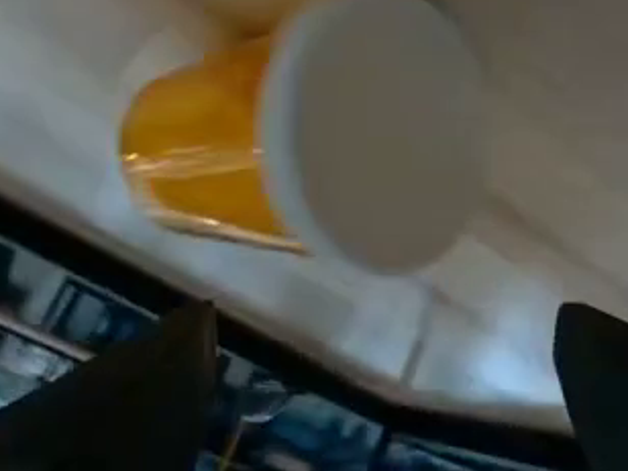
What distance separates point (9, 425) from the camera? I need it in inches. 2.6 inches
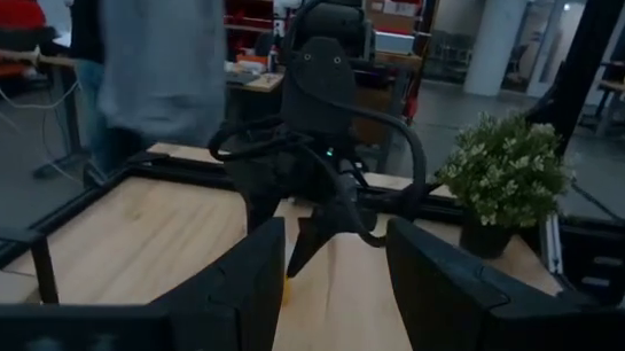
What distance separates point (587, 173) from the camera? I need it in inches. 137.8 inches
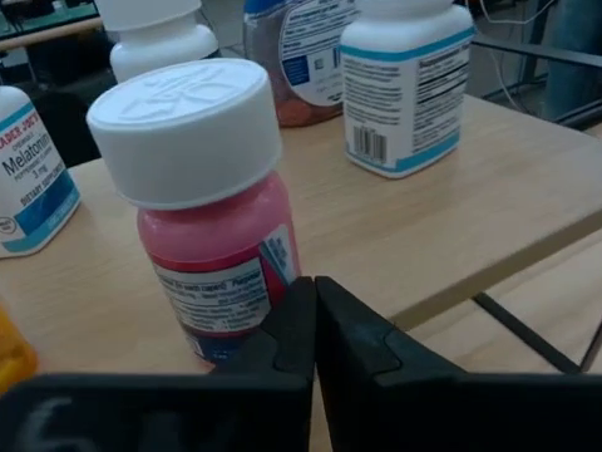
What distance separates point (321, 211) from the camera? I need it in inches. 6.8 inches
